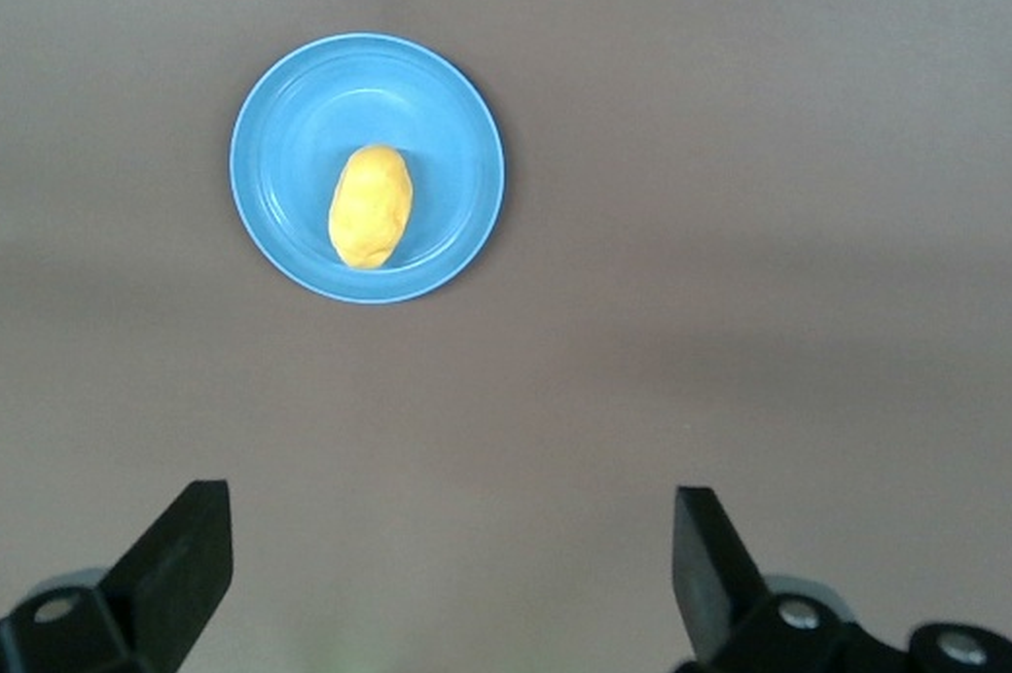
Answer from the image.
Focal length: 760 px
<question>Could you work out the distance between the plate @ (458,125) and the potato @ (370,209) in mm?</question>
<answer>93 millimeters</answer>
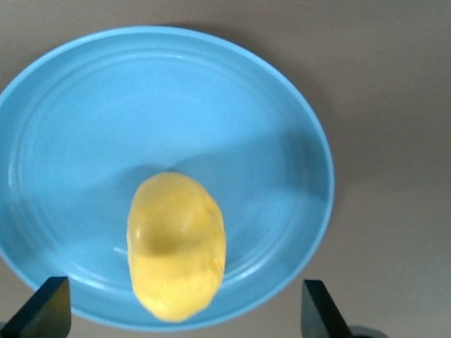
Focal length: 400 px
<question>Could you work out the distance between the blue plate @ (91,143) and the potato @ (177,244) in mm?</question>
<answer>78 millimeters</answer>
